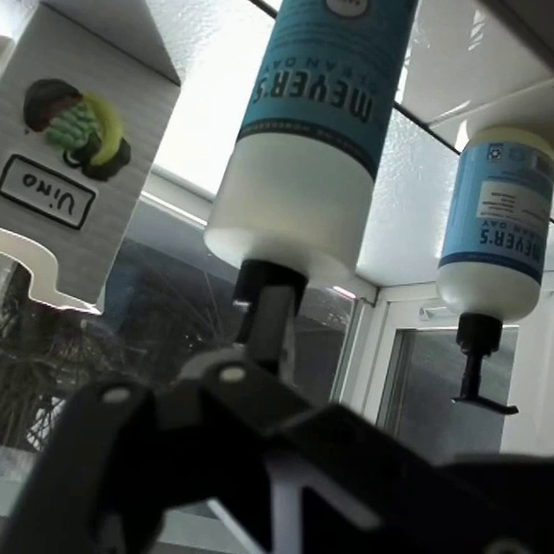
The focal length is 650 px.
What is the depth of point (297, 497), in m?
0.10
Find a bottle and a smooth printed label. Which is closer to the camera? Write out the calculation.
Bottle: pixel (491, 264), depth ≈ 39.3 cm
Smooth printed label: pixel (326, 80), depth ≈ 25.9 cm
Compare the depths: 25.9 < 39.3
Answer: smooth printed label
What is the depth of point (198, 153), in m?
0.59
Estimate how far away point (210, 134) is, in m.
0.55
